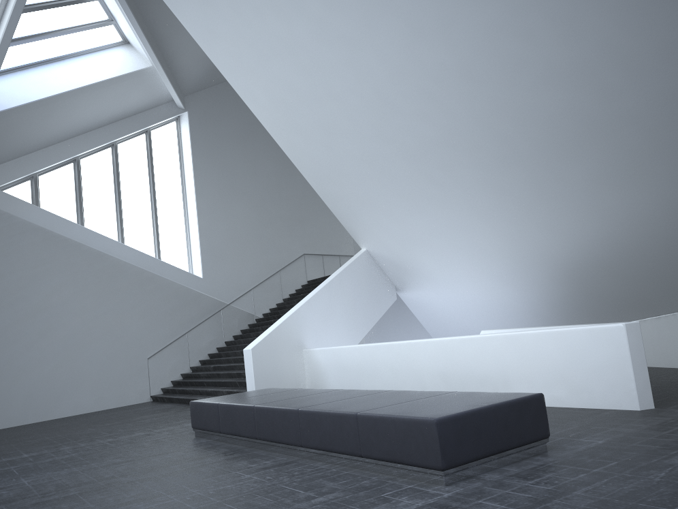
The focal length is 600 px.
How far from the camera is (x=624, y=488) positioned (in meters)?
4.52

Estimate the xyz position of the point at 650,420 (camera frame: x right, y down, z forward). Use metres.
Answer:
(3.53, 1.88, 6.85)

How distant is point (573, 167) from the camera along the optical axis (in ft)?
31.3

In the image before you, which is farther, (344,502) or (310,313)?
(310,313)

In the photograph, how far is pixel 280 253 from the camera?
2336cm

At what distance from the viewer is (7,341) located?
15193 mm

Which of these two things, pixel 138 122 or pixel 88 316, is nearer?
pixel 88 316

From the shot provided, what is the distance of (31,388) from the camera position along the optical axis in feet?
50.7

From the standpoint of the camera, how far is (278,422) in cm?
740

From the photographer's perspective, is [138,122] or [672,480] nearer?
[672,480]

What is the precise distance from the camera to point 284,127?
46.4ft

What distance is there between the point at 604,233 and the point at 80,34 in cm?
1395

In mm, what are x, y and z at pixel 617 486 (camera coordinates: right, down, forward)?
(2108, 1755, 4572)

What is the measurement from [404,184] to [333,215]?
1323 centimetres

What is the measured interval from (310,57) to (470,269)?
21.8 ft

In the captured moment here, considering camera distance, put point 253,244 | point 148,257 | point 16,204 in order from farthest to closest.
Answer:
point 253,244 > point 148,257 > point 16,204

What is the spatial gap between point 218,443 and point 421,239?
26.0 ft

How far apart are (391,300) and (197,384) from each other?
6.27m

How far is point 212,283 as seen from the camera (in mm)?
20527

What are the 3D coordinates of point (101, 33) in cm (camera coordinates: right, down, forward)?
(-660, -614, 1673)

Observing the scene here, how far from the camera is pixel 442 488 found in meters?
5.06

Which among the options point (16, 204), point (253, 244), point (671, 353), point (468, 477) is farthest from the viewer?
point (253, 244)

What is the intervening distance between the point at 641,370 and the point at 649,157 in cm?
298
